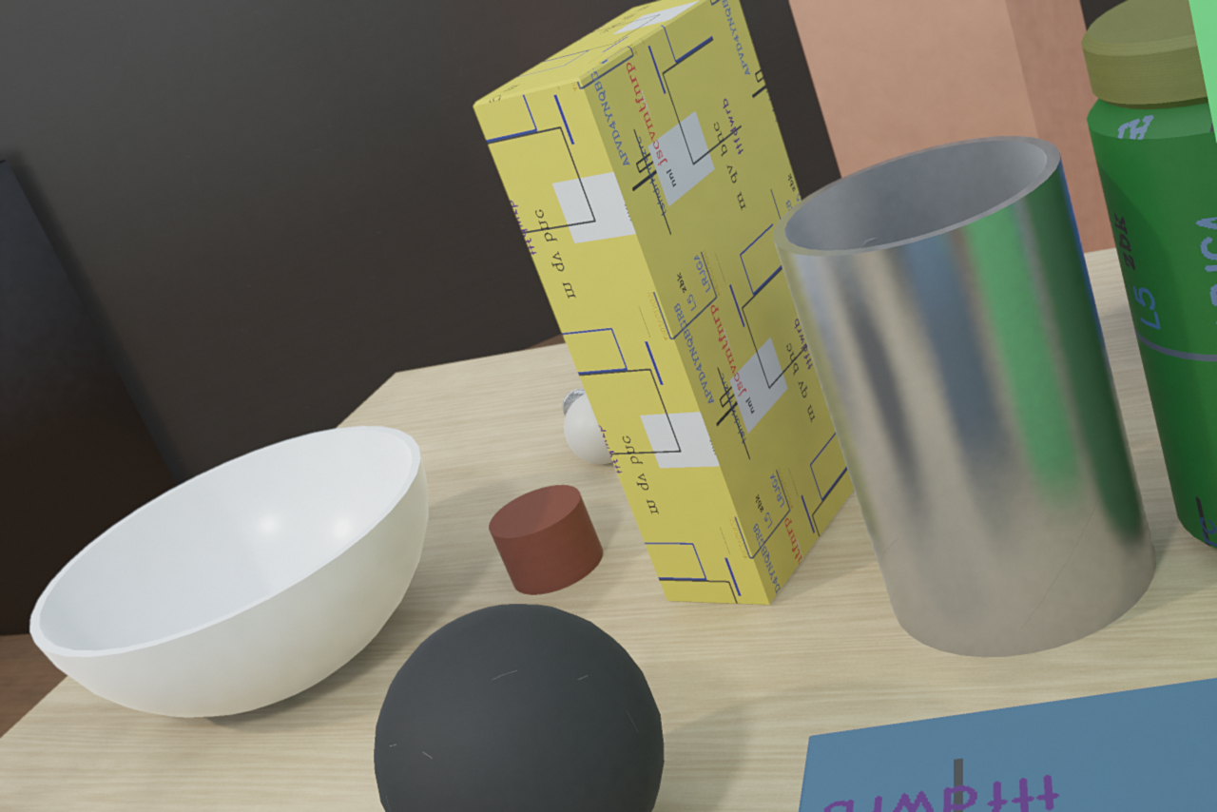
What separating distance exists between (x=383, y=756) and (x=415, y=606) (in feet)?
0.582

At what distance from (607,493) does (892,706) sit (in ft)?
0.606

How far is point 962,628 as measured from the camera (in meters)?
0.359

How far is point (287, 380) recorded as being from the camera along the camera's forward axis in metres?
3.615

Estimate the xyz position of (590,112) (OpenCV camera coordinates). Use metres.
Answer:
(-0.004, -0.073, 0.360)

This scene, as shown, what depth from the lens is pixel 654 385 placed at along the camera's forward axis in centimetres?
39.5

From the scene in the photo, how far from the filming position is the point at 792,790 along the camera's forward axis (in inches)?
13.37

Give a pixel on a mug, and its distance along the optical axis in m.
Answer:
(973, 394), 0.328 m

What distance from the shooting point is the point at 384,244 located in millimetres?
3567

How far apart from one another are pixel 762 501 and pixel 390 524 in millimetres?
115

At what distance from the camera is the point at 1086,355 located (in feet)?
1.101

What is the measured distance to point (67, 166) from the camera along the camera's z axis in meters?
3.346

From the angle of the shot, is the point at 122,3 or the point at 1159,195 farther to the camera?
the point at 122,3

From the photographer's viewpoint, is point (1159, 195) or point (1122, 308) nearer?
point (1159, 195)

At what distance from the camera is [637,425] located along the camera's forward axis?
15.99 inches

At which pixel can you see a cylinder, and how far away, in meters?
(546, 539), 0.461 meters

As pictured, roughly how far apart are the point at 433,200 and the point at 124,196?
0.726m

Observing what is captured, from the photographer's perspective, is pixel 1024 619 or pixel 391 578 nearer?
pixel 1024 619

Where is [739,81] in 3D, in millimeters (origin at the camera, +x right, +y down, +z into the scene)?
(38, -94, 416)
